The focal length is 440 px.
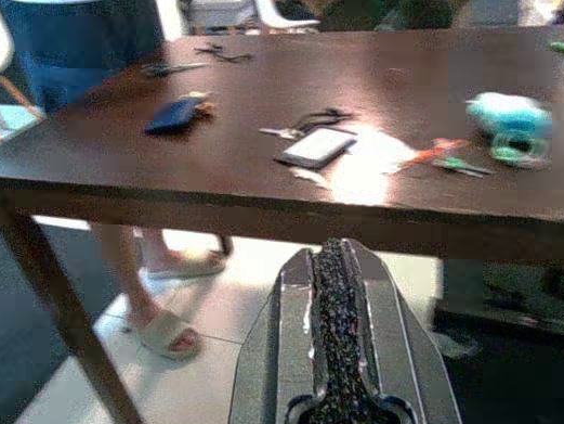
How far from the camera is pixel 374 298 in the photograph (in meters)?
0.080

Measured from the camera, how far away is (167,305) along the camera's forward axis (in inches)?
52.04

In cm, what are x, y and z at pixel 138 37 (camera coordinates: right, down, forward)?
(-31.2, -37.9, 94.8)

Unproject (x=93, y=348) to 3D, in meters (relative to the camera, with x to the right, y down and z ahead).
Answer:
(-0.350, 0.254, 0.819)

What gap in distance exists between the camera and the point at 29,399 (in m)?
1.056

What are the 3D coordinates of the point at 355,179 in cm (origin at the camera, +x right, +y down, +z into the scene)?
(7.8, -3.5, 47.1)

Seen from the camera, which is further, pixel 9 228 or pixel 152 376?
pixel 152 376

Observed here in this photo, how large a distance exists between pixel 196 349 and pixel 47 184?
73.0 cm

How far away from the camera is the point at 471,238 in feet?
1.349

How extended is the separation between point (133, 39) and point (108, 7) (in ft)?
0.265

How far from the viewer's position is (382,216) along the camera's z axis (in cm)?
42.6

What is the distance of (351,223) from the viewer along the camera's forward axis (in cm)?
44.1

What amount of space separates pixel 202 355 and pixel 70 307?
1.570 feet

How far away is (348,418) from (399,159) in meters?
0.456

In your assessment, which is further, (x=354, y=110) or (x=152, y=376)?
(x=152, y=376)

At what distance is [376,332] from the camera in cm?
7.3

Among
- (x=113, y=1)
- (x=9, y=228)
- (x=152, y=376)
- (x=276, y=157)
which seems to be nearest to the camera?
(x=276, y=157)

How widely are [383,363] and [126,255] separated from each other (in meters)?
1.101

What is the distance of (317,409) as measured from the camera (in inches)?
2.59

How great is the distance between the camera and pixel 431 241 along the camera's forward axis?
426 millimetres

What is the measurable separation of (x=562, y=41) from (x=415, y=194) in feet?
1.934

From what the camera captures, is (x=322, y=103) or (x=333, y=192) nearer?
(x=333, y=192)

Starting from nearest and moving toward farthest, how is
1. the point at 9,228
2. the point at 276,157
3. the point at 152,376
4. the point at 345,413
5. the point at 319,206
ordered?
the point at 345,413, the point at 319,206, the point at 276,157, the point at 9,228, the point at 152,376
